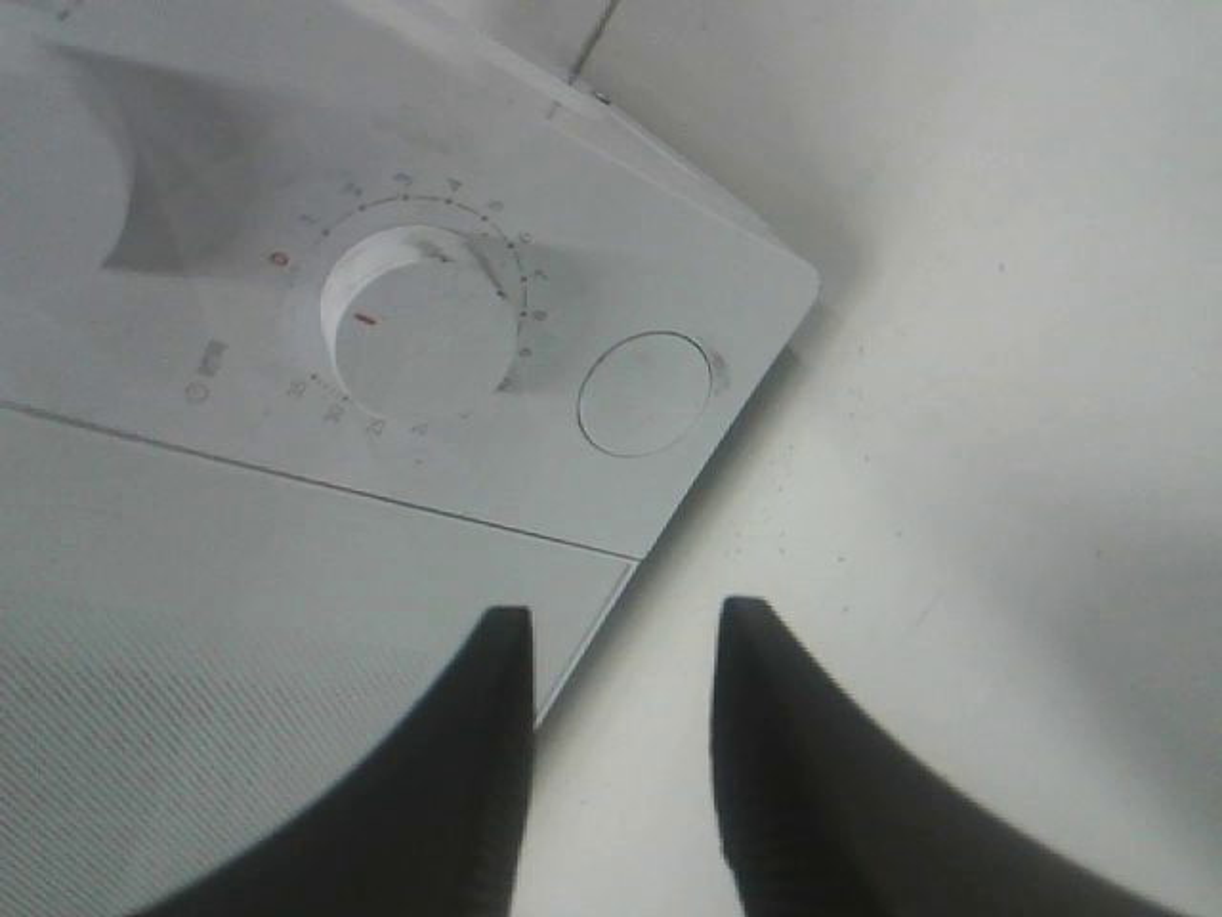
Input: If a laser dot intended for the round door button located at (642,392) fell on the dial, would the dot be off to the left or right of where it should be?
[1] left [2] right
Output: 1
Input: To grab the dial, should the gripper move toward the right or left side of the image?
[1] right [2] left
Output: 2
